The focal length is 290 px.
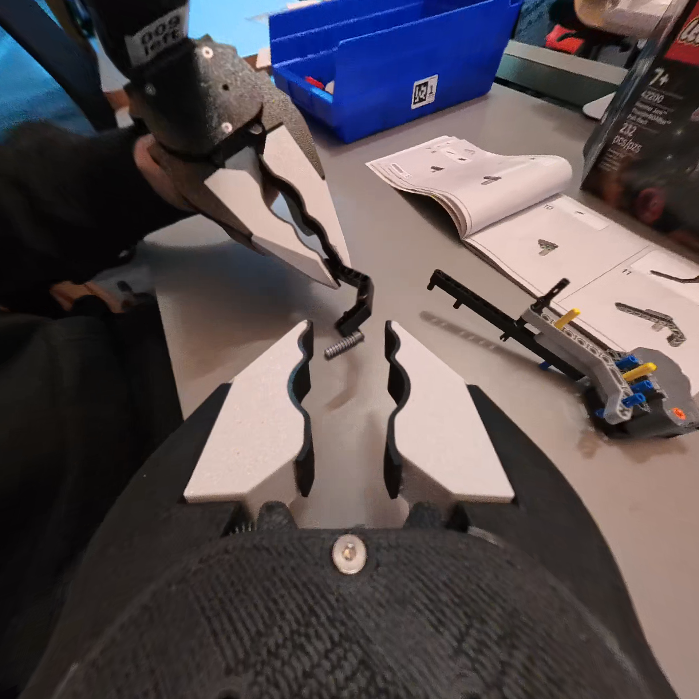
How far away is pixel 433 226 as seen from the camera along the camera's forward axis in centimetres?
29.8

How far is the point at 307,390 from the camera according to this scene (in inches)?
4.52

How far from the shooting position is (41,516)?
0.564 ft

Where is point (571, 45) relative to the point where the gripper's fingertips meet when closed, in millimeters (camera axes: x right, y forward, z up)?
(1423, 1728, 1936)

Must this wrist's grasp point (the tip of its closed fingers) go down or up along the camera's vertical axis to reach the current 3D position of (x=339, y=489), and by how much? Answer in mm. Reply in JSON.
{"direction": "down", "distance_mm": 97}

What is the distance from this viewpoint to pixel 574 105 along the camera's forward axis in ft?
1.374

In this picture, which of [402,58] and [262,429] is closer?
[262,429]

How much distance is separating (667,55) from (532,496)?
1.176ft

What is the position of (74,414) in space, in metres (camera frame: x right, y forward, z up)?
(-0.188, 0.201, -0.044)

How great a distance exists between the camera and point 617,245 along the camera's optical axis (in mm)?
258

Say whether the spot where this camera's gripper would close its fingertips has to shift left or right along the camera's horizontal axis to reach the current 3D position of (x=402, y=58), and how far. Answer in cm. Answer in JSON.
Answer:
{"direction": "right", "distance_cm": 6.5}

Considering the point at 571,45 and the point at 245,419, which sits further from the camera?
the point at 571,45

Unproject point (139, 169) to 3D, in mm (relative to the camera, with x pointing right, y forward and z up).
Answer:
(-163, 227, 139)

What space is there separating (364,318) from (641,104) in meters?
0.309

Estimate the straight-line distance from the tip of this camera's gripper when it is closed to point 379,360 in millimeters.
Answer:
74

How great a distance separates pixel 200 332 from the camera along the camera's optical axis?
24.7 centimetres

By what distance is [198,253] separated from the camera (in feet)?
0.998

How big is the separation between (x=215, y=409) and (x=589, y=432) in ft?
0.695

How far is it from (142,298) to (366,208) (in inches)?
36.24

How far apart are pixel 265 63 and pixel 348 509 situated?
740mm

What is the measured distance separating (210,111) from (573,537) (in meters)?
0.245

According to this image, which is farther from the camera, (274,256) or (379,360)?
(379,360)

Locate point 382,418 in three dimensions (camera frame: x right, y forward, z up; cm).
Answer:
(2.2, 19.5, -4.6)

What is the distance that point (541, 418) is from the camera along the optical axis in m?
0.187

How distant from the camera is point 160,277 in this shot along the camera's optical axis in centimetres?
28.8

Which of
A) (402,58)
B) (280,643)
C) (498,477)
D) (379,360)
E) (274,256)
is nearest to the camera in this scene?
(280,643)

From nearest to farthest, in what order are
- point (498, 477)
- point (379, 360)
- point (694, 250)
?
point (498, 477) → point (379, 360) → point (694, 250)
